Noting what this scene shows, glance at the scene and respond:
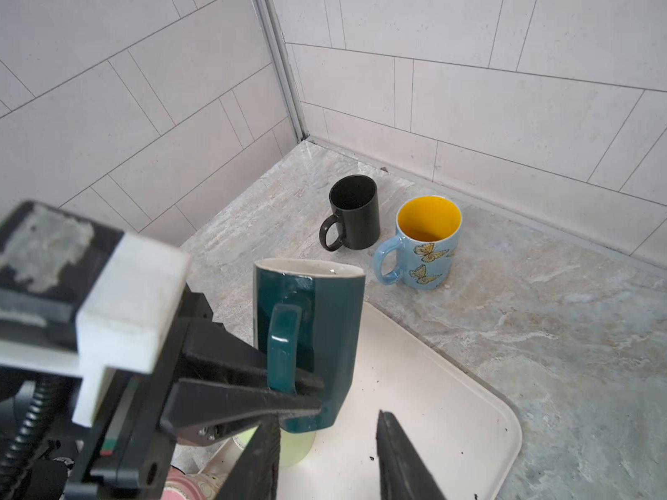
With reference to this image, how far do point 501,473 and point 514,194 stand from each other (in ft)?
1.343

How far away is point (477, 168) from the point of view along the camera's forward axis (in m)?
0.534

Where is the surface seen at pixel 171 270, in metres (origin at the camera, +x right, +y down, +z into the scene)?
(-0.056, 0.007, 0.095)

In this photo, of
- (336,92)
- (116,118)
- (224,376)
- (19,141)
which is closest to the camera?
(224,376)

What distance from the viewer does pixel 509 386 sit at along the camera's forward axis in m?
0.350

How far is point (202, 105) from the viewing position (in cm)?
61.8

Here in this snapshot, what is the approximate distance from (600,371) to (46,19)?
2.881 ft

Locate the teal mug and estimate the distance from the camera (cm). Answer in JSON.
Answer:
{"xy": [336, 329], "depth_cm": 17.8}

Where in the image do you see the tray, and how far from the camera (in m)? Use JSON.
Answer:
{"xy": [440, 390], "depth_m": 0.360}

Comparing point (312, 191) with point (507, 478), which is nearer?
point (507, 478)

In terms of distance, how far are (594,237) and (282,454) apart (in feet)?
1.819

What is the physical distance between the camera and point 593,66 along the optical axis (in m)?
0.354

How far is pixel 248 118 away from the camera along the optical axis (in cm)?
70.3

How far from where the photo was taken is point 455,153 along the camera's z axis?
0.547 metres

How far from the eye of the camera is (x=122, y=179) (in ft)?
1.839

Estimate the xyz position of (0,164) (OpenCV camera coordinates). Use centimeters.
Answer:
(-52.1, -12.5, 43.5)

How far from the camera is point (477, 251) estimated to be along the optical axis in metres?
0.476

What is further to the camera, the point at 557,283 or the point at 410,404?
the point at 557,283

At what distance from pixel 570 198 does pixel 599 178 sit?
1.84 inches
